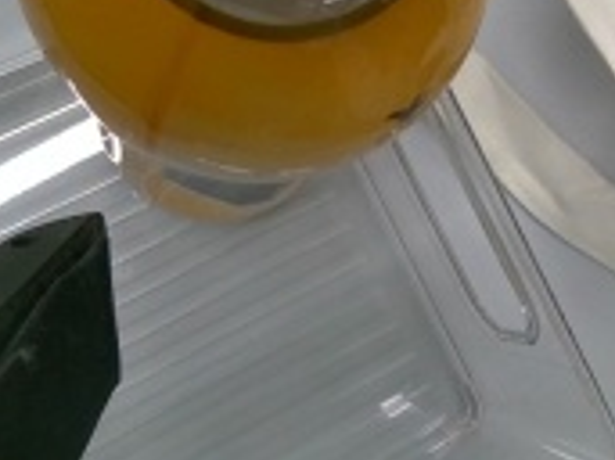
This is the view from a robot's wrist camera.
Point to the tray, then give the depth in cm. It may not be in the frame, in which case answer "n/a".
181,458, 22.2 cm
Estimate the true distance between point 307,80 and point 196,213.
13.4 cm
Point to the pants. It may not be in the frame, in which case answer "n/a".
n/a
